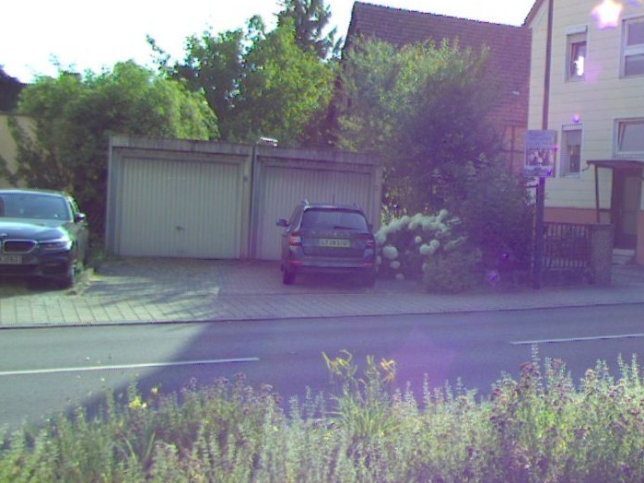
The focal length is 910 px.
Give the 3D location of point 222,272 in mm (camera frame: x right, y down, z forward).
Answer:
(-1721, 527, 17271)

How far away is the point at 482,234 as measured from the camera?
17.1m

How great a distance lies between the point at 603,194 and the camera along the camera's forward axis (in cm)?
2500

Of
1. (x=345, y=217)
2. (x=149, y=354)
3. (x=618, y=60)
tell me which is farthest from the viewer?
(x=618, y=60)

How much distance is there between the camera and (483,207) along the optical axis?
1663cm

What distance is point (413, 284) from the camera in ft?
53.5

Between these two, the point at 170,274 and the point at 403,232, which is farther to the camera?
the point at 403,232

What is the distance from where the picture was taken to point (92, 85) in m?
22.8

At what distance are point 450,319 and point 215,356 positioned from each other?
425 cm

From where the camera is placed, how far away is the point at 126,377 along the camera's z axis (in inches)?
328

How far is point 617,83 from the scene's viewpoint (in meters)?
24.4

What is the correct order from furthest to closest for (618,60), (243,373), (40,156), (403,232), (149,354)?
(618,60) → (40,156) → (403,232) → (149,354) → (243,373)

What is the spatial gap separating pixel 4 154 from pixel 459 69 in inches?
421

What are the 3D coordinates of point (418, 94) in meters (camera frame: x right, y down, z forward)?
(2.28, -3.31, 21.19)

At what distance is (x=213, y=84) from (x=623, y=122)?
2010cm

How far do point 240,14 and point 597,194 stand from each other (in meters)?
22.4

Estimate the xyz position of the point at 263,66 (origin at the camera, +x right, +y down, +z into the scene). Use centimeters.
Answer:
(-233, -713, 3976)

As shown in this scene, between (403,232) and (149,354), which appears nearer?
(149,354)

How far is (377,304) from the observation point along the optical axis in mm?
13946

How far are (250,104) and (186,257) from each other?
21.6 metres

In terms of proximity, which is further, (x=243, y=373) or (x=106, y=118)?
(x=106, y=118)

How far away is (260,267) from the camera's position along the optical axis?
1837 centimetres

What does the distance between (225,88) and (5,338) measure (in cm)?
3130
